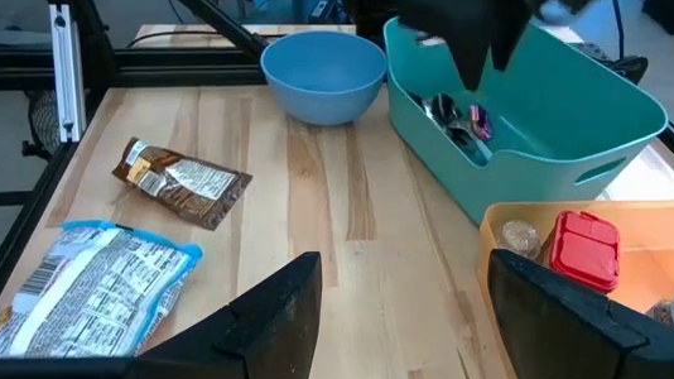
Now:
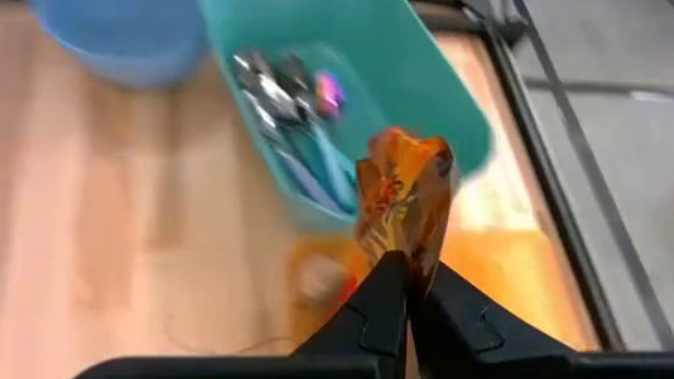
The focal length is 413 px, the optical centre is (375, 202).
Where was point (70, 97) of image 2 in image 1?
[275, 140]
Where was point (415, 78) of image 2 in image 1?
[562, 91]
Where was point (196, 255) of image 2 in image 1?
[388, 247]
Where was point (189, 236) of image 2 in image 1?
[381, 233]
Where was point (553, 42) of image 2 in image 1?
hidden
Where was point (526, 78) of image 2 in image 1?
hidden
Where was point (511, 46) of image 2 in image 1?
[634, 81]
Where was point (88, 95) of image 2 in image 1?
[288, 138]
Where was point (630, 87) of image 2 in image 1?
out of view
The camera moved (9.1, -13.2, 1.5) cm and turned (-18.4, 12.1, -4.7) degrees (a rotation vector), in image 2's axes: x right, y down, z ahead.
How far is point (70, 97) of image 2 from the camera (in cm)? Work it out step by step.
In image 1: (275, 140)
Lens distortion: small
Corrected for the turn = (275, 140) rotated by (18.4, -12.1, 4.7) degrees = (170, -35)
Disparity in y = -35 - 97 = -132 px
Pixels from centre = -35 - 202 = -237 px
Depth = (focal length * move down - pixels from centre * move ahead) / disparity = (413 * (-13.2) - (-237) * 1.5) / (-132) = (-5451.6 - (-355.5)) / (-132) = -5096.1 / (-132) = 38.6 cm
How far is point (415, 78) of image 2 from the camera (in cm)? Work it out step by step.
In image 1: (562, 91)
Lens distortion: small
Corrected for the turn = (562, 91) rotated by (18.4, -12.1, 4.7) degrees = (497, -41)
Disparity in y = -41 - 78 = -119 px
Pixels from centre = -41 - 202 = -243 px
Depth = (focal length * move down - pixels from centre * move ahead) / disparity = (413 * (-13.2) - (-243) * 1.5) / (-119) = (-5451.6 - (-364.5)) / (-119) = -5087.1 / (-119) = 42.7 cm
